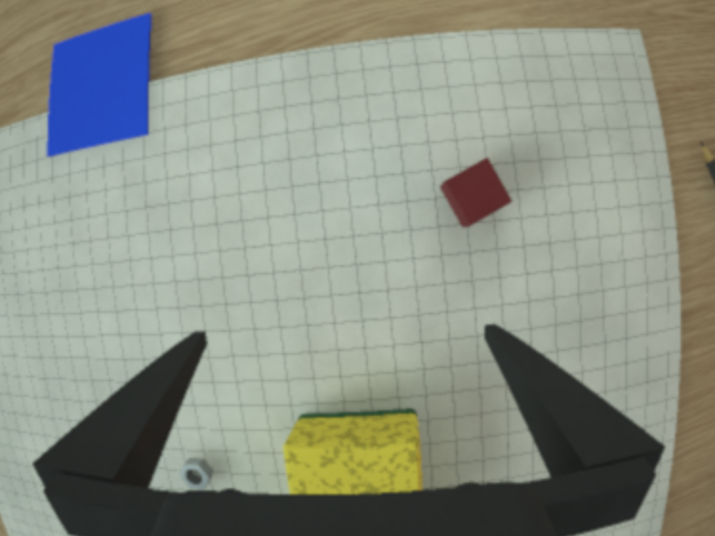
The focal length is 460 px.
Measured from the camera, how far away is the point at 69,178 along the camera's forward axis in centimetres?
23.5

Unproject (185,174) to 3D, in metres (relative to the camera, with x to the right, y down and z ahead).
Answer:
(-0.090, -0.048, 0.228)

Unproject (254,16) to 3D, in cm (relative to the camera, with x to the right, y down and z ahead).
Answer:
(-5.7, -13.7, 22.3)

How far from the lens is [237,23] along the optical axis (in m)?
0.224

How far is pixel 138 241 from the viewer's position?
0.233 meters

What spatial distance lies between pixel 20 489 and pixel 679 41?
1.769 ft

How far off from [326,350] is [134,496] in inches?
6.54

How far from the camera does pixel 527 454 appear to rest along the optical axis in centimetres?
22.3

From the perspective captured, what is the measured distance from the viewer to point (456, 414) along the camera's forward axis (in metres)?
0.225

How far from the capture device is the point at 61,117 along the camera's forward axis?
23.1 centimetres

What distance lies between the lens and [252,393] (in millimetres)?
233

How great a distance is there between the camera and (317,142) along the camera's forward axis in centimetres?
22.2

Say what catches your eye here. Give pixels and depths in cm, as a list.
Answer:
- cube (475, 193): 19.5 cm
- tile (100, 86): 22.7 cm
- sponge (353, 453): 19.0 cm
- nut (201, 470): 23.0 cm
